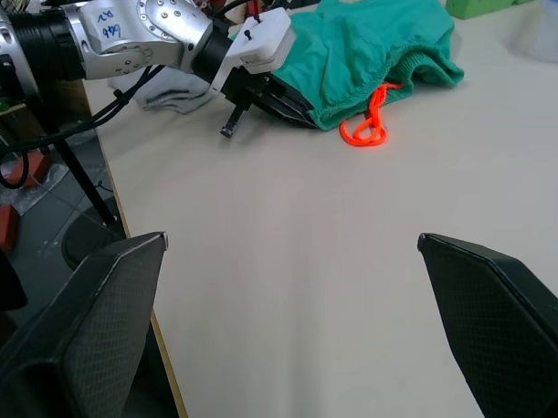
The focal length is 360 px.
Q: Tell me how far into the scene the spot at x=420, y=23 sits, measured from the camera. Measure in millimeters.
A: about 442 mm
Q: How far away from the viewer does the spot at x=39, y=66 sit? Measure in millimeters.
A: about 273 mm
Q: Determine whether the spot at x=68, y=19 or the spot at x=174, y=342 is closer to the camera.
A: the spot at x=174, y=342
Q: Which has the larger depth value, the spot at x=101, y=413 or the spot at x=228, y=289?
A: the spot at x=228, y=289
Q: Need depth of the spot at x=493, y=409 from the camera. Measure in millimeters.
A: about 71 mm
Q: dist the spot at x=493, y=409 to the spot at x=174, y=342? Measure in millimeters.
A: about 195 mm
